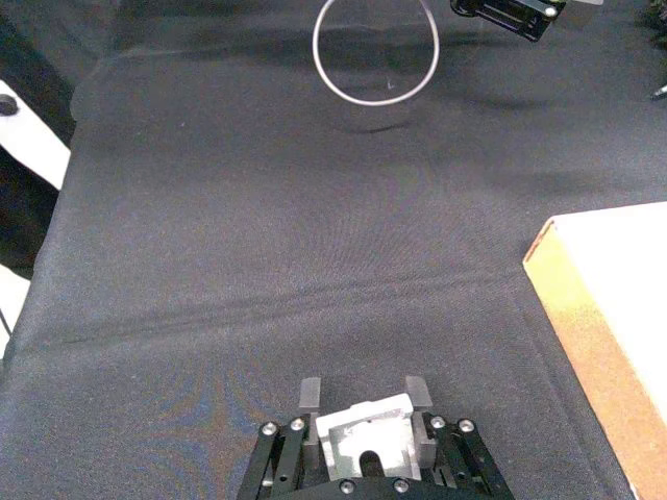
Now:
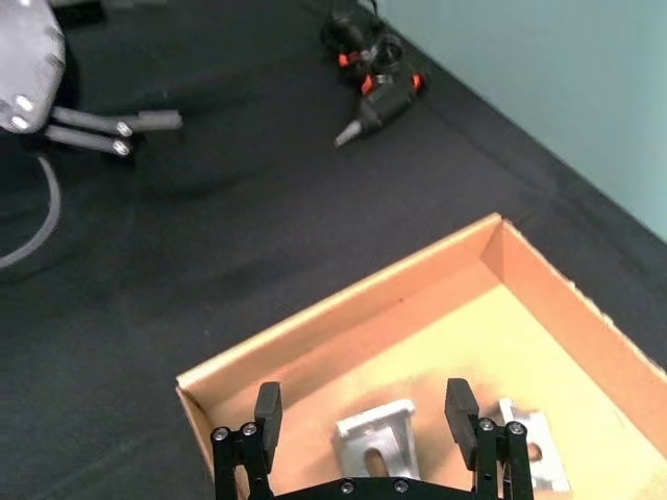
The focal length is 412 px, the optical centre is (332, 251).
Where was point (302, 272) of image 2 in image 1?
[618, 193]
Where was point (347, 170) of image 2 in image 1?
[664, 121]
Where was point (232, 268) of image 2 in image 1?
[550, 171]
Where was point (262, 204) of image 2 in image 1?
[576, 129]
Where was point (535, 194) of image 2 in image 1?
out of view
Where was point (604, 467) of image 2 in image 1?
out of view
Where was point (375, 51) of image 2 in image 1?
out of view
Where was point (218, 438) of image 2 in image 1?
on the gripper
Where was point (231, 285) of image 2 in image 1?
[549, 185]
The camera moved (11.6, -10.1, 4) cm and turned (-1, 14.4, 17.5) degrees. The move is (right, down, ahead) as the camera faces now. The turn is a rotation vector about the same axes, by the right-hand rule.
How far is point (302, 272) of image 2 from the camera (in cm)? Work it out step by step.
In image 1: (618, 193)
Lens distortion: small
Without the rotation = (618, 193) rotated by (1, -14.4, -17.5) degrees = (460, 134)
Shift in x = 460 - 302 = 158 px
Pixels from centre = 460 - 332 = 128 px
Depth = (focal length · move right - pixels from centre · move ahead) / shift = (412 · 11.6 - 128 · 4) / 158 = (4779.2 - 512) / 158 = 4267.2 / 158 = 27.0 cm
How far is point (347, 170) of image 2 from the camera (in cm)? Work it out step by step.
In image 1: (664, 121)
Lens distortion: small
Without the rotation = (664, 121) rotated by (1, -14.4, -17.5) degrees = (477, 64)
Shift in x = 477 - 347 = 130 px
Pixels from centre = 477 - 332 = 145 px
Depth = (focal length · move right - pixels from centre · move ahead) / shift = (412 · 11.6 - 145 · 4) / 130 = (4779.2 - 580) / 130 = 4199.2 / 130 = 32.3 cm
